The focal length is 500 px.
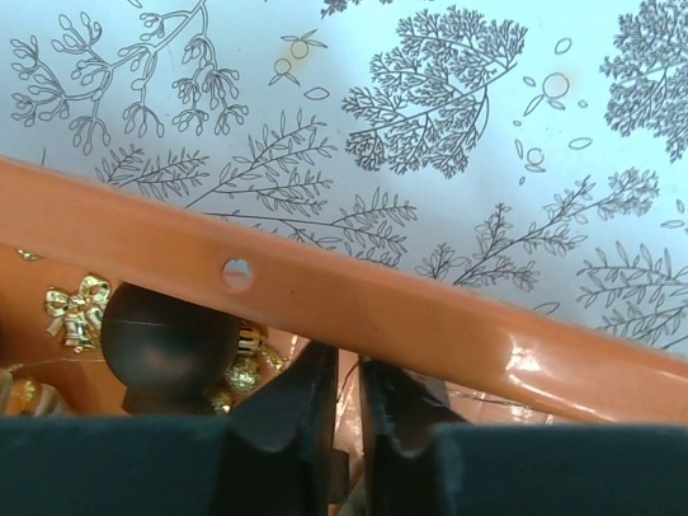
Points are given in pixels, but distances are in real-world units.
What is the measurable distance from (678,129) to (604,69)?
34mm

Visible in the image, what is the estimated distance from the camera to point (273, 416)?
0.08 meters

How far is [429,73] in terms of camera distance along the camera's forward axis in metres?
0.18

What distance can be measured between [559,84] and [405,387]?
0.14 m

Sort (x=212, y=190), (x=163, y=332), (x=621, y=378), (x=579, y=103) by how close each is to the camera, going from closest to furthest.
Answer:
(x=621, y=378) → (x=163, y=332) → (x=579, y=103) → (x=212, y=190)

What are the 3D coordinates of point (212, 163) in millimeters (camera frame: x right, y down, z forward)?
(-52, -38, 200)

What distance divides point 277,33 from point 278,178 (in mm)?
54

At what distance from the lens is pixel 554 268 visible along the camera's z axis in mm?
187

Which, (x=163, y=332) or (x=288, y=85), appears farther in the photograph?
(x=288, y=85)

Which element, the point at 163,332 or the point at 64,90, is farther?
the point at 64,90

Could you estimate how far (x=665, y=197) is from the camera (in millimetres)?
179

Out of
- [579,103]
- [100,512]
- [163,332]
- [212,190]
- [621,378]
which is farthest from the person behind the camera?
[212,190]

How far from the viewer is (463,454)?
3.8 centimetres

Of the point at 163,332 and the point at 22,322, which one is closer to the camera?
the point at 163,332

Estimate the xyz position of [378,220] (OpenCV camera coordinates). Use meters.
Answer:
(0.014, -0.014, 0.194)

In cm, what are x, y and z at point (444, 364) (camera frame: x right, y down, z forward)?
(1.8, 1.9, 8.9)

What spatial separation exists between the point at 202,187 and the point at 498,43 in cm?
12.5

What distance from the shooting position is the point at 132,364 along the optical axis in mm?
160

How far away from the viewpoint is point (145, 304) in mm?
160

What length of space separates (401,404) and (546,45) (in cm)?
15.1

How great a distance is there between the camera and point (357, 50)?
7.36 inches

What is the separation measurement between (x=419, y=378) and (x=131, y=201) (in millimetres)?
66

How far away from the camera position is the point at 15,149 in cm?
21.0
